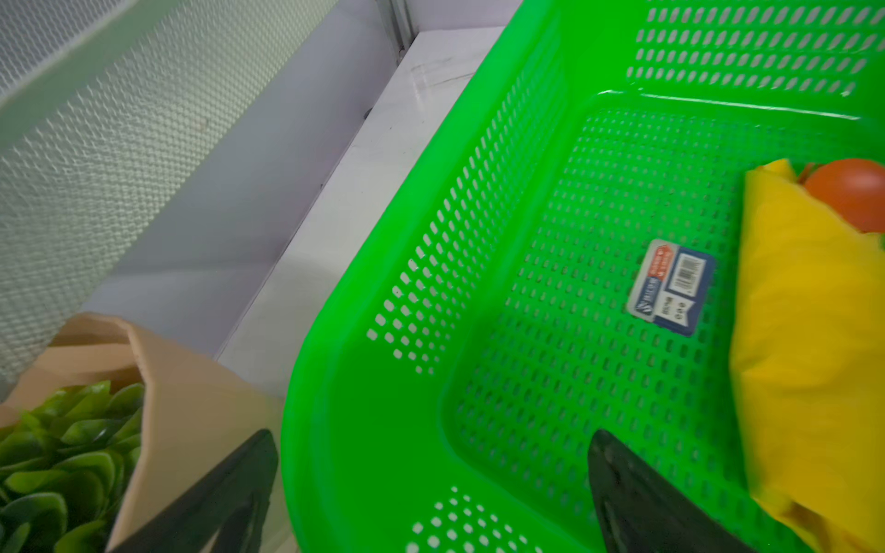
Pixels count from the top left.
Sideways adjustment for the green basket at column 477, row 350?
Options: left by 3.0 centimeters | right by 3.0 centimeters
right by 3.0 centimeters
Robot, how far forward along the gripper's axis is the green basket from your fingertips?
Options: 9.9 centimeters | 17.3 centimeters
9.9 centimeters
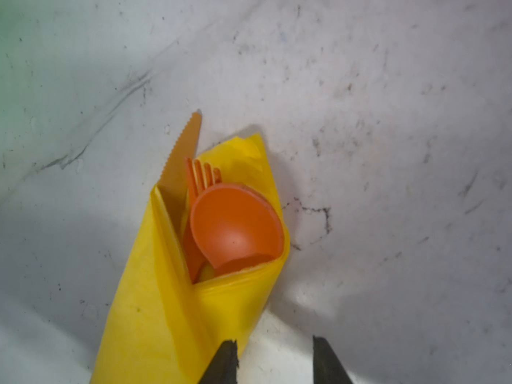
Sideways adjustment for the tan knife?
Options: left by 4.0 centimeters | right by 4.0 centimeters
left by 4.0 centimeters
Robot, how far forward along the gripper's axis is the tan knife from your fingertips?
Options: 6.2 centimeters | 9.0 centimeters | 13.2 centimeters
6.2 centimeters
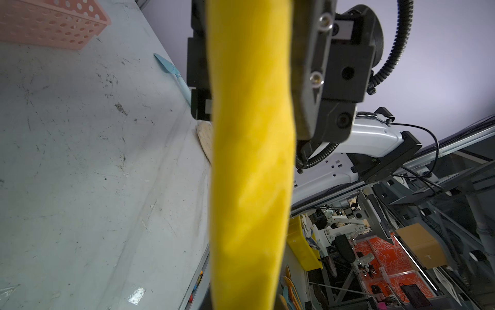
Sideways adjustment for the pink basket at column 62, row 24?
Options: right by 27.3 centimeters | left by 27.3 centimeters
left by 27.3 centimeters
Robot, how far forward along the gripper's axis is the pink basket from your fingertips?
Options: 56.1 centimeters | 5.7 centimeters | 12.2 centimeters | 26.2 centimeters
26.2 centimeters
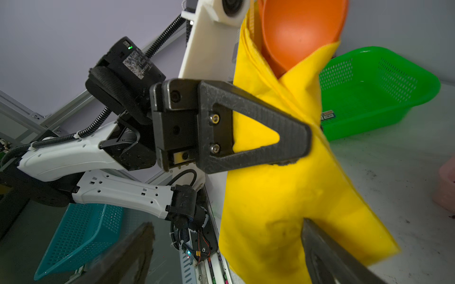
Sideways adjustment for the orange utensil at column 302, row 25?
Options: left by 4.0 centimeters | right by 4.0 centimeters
right by 4.0 centimeters
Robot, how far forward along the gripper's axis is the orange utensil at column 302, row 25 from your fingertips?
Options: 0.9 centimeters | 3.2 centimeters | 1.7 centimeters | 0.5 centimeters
3.2 centimeters
